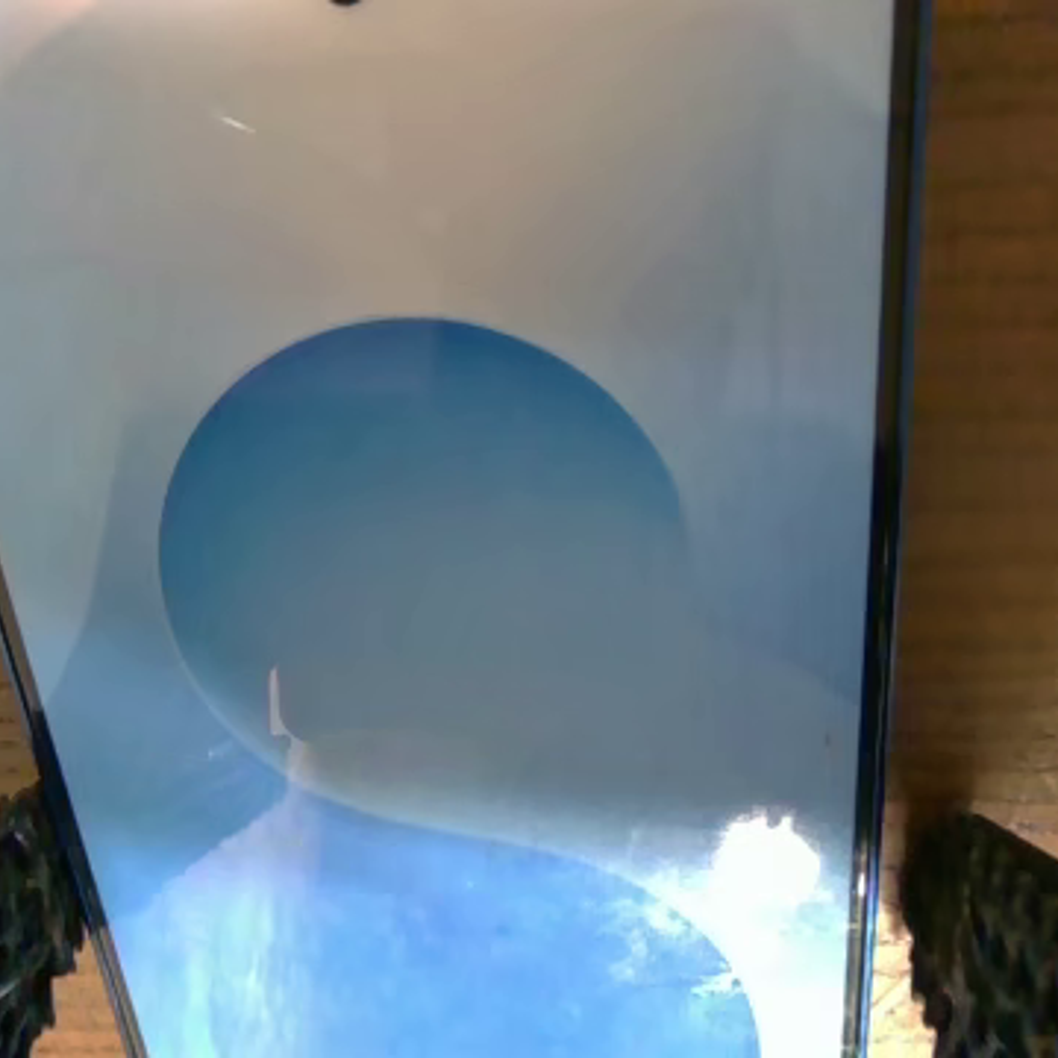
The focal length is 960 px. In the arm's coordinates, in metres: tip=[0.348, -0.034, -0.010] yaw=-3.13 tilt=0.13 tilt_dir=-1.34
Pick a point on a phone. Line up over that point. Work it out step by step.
Phone: pixel (404, 283)
Spot straight below the gripper: (488, 867)
Offset right in the image ≈ -0.007 m
Offset up in the image ≈ 0.056 m
Image right, in the arm's axes = (cos(yaw), sin(yaw)) = (cos(-3.13), sin(-3.13)) = (-1.000, -0.012)
Image up, in the arm's axes = (-sin(yaw), cos(yaw)) = (0.012, -1.000)
Move = offset right * image right + offset up * image up = -0.007 * (-1.000, -0.012) + 0.056 * (0.012, -1.000) = (0.008, -0.056) m
New position = tip + move = (0.348, -0.034) + (0.008, -0.056) = (0.356, -0.090) m
Distance to move = sqrt(0.008^2 + (-0.056)^2) = 0.057 m
Lined up to begin with (within 0.02 m)? 0.057 >= 0.02, so no
